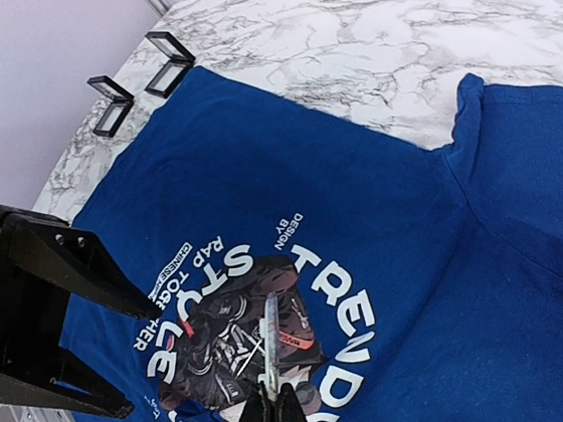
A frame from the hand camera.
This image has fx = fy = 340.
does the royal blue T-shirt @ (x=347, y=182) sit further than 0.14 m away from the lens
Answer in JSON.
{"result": true}
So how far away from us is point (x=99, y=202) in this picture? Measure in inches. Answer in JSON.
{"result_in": 17.4}
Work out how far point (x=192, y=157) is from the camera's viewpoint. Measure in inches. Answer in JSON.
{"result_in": 15.4}
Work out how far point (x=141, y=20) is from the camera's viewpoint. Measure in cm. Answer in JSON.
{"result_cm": 67.6}
